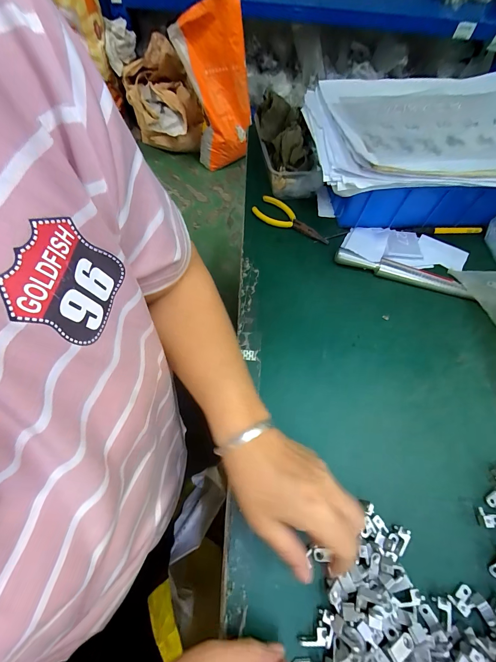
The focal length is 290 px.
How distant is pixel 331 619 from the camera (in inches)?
9.32

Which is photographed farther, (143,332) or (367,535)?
(367,535)

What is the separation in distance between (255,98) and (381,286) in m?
2.606

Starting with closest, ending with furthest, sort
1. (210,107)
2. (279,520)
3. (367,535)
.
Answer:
1. (279,520)
2. (367,535)
3. (210,107)

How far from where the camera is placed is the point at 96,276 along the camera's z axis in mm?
171

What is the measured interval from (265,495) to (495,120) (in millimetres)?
571

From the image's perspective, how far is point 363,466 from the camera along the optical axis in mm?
293

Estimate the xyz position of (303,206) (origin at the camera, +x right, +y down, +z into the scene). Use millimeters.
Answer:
(90, -204, 472)

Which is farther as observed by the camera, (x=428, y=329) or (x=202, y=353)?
(x=428, y=329)

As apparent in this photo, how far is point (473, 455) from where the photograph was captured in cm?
31.3

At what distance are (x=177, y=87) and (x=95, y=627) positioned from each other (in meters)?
2.510

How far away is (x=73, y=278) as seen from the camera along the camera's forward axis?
0.510 ft

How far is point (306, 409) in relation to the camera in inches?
12.50

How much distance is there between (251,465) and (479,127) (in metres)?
0.539

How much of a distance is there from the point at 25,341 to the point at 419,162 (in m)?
0.460

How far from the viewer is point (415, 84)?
437 mm

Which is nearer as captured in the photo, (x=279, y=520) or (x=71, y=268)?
(x=71, y=268)

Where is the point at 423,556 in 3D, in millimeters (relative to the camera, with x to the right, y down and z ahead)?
(163, 209, 267)

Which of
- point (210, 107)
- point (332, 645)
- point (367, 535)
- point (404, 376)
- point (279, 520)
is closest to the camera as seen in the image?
point (279, 520)

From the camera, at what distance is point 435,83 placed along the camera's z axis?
0.432 m

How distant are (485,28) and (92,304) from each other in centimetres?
186.6

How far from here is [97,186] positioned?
0.152 metres

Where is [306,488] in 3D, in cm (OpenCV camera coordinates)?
(4.2, 11.4, 20.9)
